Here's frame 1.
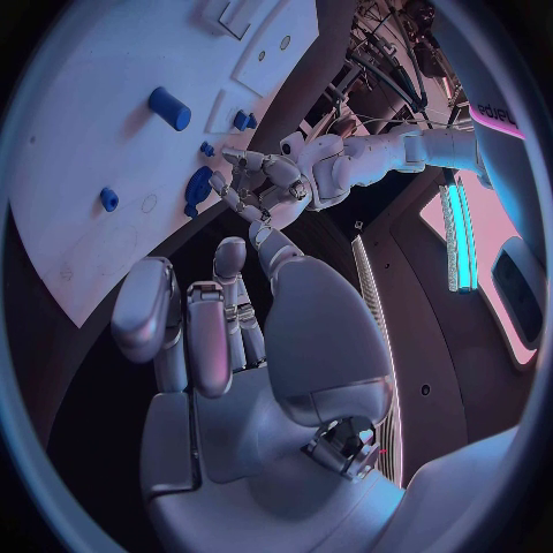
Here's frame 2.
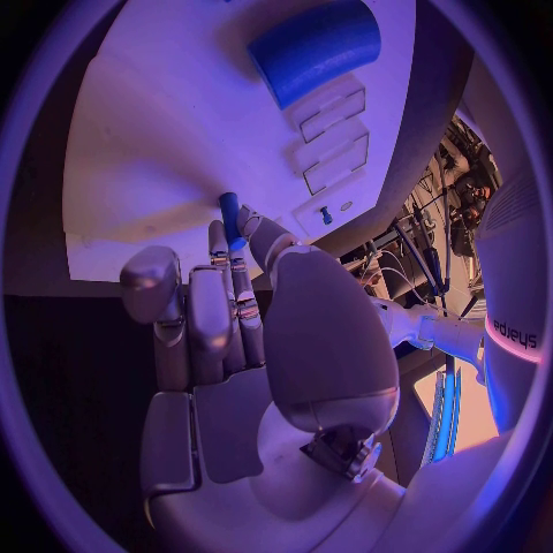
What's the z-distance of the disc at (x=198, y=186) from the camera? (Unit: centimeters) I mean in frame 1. 22.7 cm
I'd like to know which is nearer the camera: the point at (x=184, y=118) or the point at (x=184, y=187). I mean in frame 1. the point at (x=184, y=118)
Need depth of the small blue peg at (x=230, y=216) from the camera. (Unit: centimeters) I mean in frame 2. 12.3 cm
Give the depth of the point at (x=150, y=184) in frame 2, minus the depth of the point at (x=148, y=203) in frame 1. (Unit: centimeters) -6.5 cm
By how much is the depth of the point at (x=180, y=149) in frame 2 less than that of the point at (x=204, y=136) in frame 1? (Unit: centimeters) 9.2 cm
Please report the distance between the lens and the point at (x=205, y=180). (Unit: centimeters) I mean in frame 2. 11.5 cm
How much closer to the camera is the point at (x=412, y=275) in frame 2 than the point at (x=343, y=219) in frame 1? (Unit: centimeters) 182.4 cm
